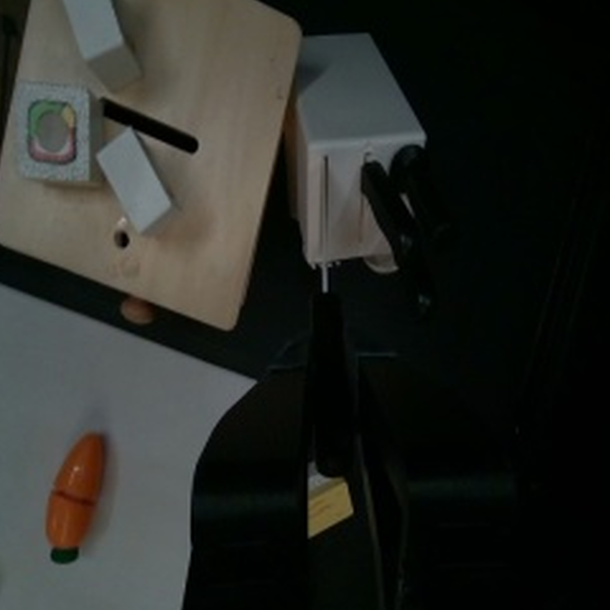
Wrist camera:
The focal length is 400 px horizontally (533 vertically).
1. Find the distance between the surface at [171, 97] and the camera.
Roughly 23.7cm.
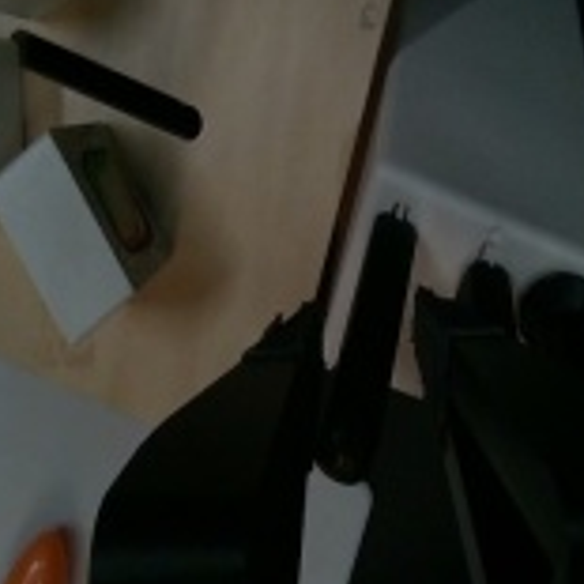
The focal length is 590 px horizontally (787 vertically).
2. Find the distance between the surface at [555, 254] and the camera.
Roughly 12.9cm.
